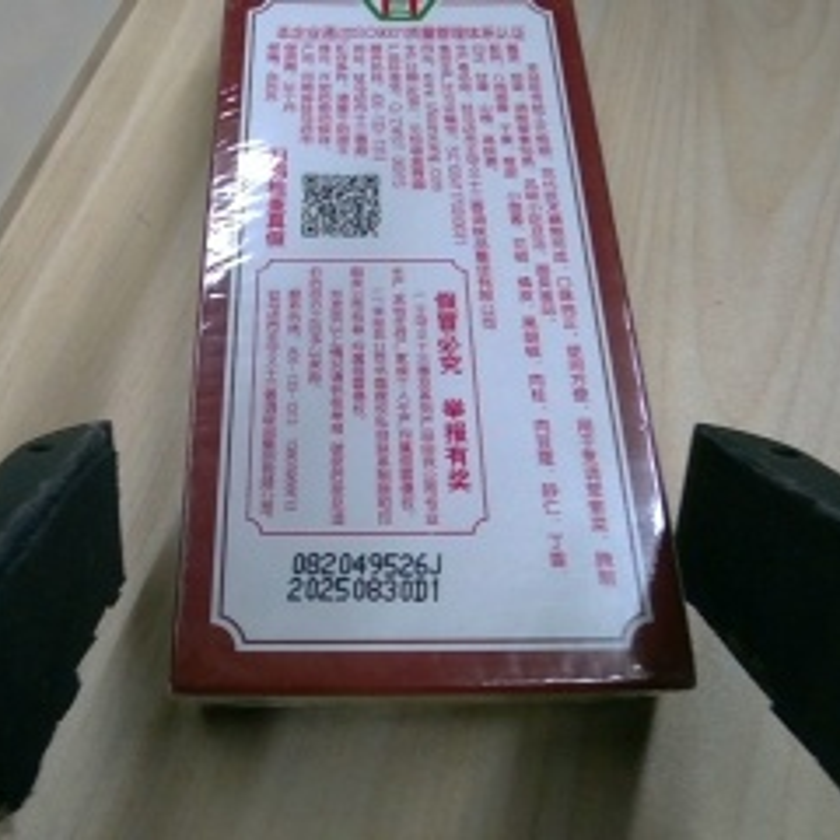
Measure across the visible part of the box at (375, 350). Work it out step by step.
Actual size ≈ 5.7 cm
Opposite edges: (197, 350), (635, 350)
Size in pixels = 635 − 197 = 438 px
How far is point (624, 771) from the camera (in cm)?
10.2
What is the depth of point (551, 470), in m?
0.092
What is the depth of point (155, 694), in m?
0.105
